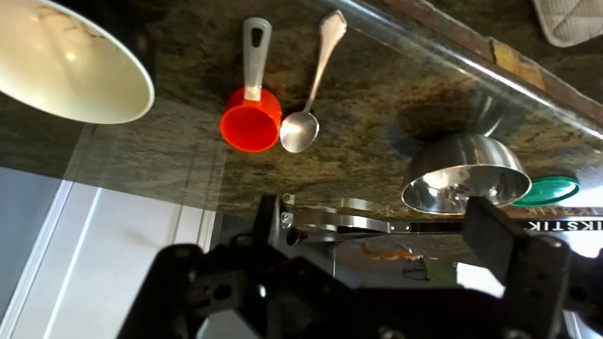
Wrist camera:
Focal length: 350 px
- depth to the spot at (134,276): 156.9 centimetres.
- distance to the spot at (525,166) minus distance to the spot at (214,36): 15.0 centimetres.
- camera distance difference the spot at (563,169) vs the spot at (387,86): 11.3 centimetres.
